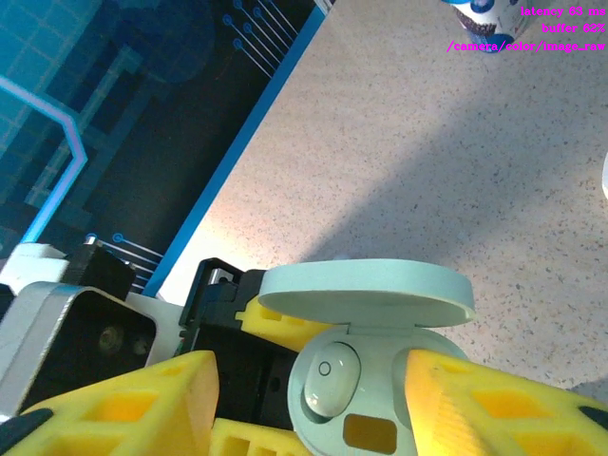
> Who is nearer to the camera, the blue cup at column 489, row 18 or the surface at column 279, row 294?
The surface at column 279, row 294
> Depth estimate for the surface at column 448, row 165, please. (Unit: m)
0.408 m
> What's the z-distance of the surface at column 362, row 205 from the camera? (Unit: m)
0.462 m
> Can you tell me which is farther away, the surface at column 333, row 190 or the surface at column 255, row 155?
The surface at column 255, row 155
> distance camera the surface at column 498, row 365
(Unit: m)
0.299 m
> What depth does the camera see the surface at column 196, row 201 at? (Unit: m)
0.758 m
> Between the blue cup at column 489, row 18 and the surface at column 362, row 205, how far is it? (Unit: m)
0.241 m
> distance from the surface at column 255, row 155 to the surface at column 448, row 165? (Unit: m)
0.367 m
